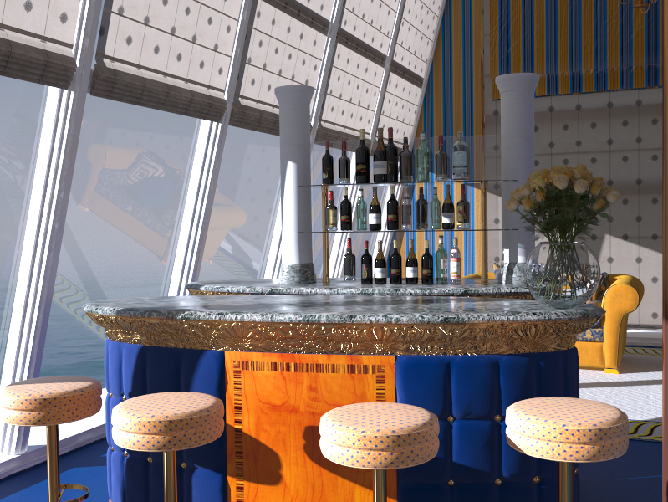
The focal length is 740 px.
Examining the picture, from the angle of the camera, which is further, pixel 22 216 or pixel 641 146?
pixel 22 216

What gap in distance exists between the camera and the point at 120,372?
3269 millimetres

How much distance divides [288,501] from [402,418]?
0.86 m

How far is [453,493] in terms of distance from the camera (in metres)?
2.85

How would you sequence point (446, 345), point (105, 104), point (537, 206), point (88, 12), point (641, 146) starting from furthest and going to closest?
point (105, 104), point (641, 146), point (88, 12), point (537, 206), point (446, 345)

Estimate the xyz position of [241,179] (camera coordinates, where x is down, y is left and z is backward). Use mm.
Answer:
(-2759, 3581, -28614)

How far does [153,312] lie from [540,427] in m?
1.61

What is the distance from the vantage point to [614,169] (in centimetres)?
862

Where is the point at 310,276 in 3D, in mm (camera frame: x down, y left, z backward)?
(147, 135, -4272)

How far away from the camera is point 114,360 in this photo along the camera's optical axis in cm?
329

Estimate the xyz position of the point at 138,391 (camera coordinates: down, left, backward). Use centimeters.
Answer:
(61, 84, -320)

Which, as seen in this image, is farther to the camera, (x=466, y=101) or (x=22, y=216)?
(x=22, y=216)

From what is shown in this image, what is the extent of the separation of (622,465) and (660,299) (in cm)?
478

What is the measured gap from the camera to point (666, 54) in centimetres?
278

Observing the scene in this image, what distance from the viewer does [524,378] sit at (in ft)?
9.31

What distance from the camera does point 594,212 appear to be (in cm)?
289

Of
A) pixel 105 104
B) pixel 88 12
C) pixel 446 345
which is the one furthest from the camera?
pixel 105 104

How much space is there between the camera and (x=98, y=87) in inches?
164

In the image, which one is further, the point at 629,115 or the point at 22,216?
the point at 22,216

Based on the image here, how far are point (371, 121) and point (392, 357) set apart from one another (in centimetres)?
556

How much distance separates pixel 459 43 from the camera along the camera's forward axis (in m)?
9.25

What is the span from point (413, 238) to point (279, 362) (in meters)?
1.48

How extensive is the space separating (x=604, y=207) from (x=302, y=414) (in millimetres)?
1428
